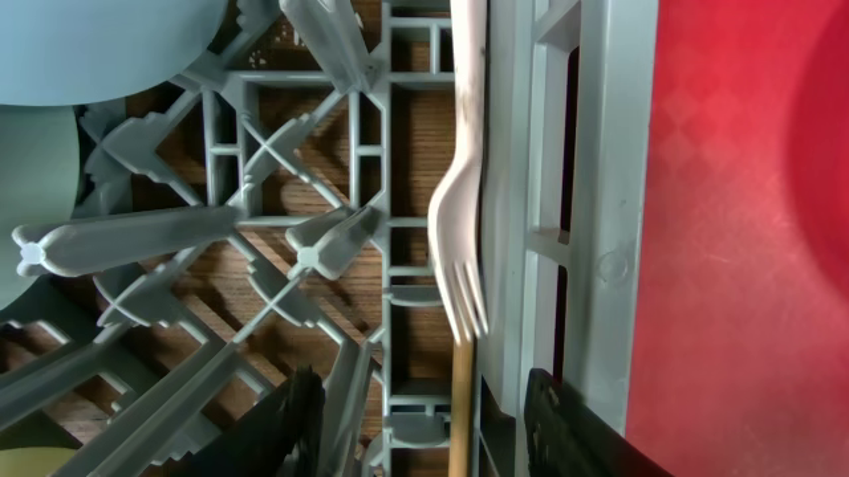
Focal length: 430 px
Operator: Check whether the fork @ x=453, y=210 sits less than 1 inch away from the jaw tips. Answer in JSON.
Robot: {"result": false}
